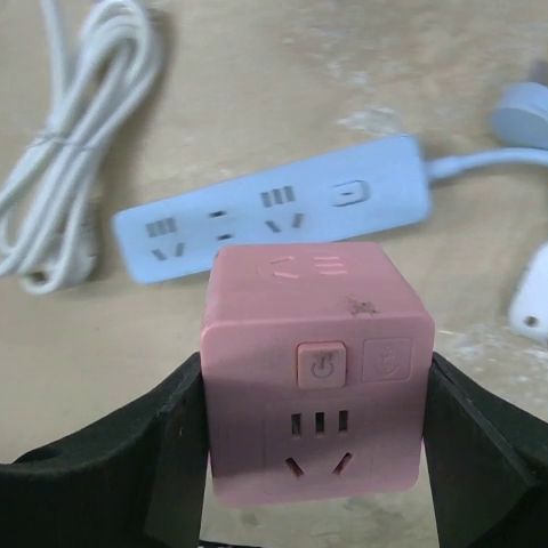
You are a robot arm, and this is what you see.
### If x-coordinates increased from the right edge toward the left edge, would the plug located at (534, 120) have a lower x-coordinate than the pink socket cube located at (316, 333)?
yes

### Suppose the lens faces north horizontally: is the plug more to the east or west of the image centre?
east

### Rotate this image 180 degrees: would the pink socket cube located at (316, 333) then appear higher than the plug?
yes

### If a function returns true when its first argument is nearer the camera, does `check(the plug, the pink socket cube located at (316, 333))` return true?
no

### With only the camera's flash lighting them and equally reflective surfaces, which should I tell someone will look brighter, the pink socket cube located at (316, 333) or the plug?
the pink socket cube

